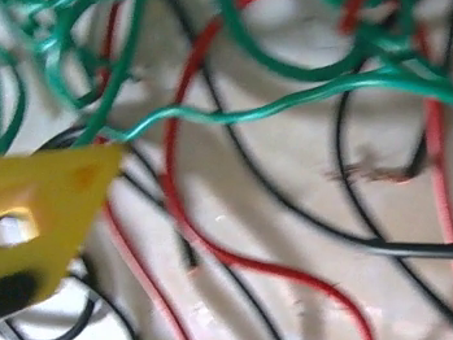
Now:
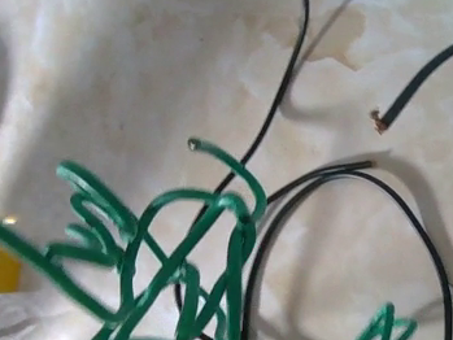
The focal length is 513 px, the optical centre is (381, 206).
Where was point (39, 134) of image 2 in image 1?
out of view
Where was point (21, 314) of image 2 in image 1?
out of view
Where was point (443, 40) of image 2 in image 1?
out of view
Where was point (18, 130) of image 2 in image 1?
out of view
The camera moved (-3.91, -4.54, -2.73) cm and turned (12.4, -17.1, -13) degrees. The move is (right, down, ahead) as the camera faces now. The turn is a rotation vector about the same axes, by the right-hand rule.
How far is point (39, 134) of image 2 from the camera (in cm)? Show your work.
In image 1: out of view, so can't triangulate
Depth ≈ 35.6 cm
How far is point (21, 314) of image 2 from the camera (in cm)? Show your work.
In image 1: out of view, so can't triangulate
Depth ≈ 34.8 cm
